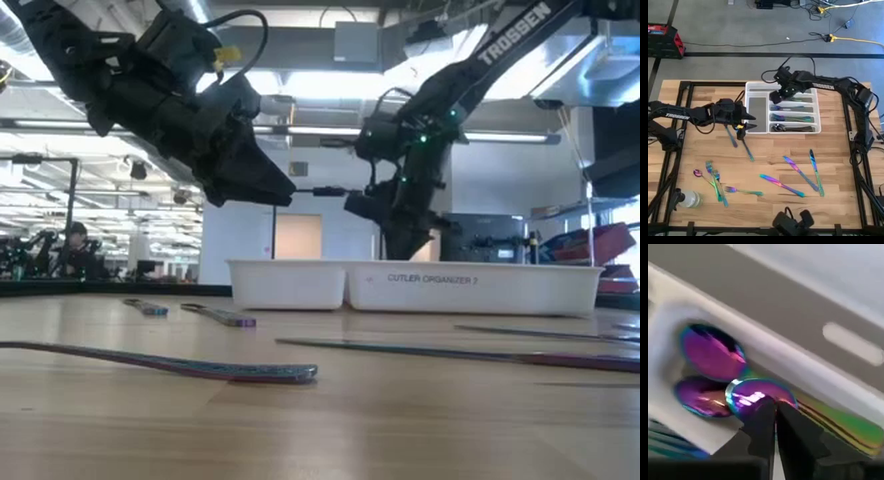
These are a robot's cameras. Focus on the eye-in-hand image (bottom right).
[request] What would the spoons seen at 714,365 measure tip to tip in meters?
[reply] around 0.040 m
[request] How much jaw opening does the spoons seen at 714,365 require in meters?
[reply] around 0.027 m
